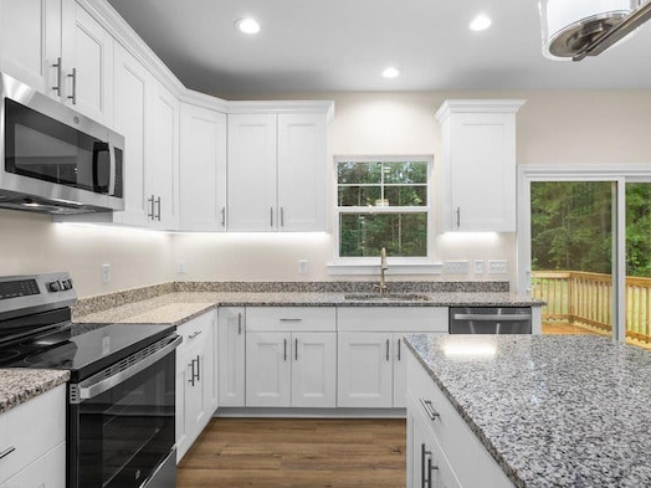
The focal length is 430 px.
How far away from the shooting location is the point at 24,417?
1.15 meters

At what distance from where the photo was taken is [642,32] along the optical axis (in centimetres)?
285

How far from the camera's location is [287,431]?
297 cm

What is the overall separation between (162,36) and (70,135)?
57.4 inches

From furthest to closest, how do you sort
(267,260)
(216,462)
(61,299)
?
(267,260), (216,462), (61,299)

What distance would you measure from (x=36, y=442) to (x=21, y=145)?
100 centimetres

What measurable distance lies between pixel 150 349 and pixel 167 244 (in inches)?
75.3

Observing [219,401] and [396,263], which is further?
[396,263]

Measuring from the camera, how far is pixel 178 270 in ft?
12.3

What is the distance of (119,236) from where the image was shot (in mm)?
2921

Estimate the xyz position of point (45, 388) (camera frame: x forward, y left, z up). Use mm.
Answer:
(1227, 800, -412)

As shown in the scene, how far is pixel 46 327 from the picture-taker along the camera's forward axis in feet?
6.44

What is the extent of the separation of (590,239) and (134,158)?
376 cm

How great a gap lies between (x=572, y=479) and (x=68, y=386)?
138 centimetres

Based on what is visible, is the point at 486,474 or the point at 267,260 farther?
the point at 267,260

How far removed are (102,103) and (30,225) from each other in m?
0.70

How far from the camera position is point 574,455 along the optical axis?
73 cm

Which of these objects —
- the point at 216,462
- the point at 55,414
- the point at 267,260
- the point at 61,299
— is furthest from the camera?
the point at 267,260

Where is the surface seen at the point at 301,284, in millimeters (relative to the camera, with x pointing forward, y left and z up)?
(3767, 212, -362)

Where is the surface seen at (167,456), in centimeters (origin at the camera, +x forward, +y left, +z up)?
(204, 76, -102)

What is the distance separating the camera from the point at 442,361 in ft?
4.52

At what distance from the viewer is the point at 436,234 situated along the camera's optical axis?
3.81m
